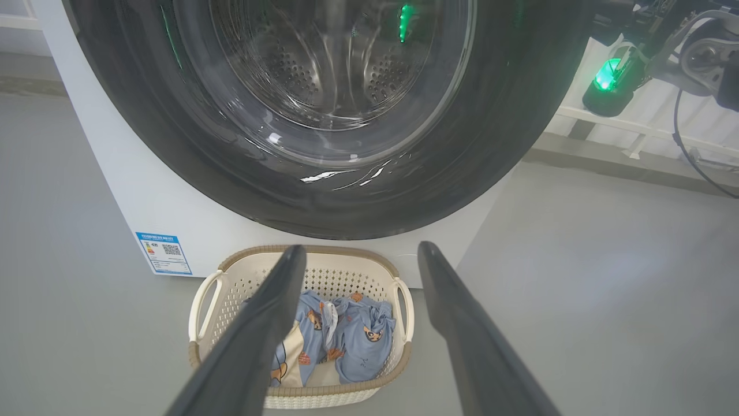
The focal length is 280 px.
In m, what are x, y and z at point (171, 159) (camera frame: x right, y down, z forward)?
(-0.236, -0.053, 0.336)

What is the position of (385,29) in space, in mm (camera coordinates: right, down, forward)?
(19, -201, 325)

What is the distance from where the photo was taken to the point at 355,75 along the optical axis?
1.191ft

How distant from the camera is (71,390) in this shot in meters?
0.372

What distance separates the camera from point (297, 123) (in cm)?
39.2

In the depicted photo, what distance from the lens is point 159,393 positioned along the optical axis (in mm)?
393

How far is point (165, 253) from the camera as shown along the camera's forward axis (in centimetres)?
47.6

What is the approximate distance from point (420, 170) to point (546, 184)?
1000 millimetres

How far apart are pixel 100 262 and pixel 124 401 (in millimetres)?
284

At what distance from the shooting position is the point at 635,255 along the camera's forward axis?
850 mm

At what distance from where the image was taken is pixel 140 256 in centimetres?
55.4

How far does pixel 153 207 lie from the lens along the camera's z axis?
41.5 centimetres

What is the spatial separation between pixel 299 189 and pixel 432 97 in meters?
0.206

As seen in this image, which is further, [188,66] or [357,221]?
[357,221]

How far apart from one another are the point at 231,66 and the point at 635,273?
1.086 m

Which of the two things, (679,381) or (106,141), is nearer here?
(106,141)

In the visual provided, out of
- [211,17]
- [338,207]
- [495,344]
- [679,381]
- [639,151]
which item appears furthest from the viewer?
[639,151]

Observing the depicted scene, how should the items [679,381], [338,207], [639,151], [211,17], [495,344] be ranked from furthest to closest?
[639,151], [679,381], [338,207], [211,17], [495,344]

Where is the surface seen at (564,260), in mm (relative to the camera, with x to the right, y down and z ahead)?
(538, 156, 779)

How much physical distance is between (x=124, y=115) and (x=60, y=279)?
16.33 inches

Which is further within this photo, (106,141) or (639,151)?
(639,151)

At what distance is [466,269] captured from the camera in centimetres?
68.6

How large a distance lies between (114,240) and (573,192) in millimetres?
1435
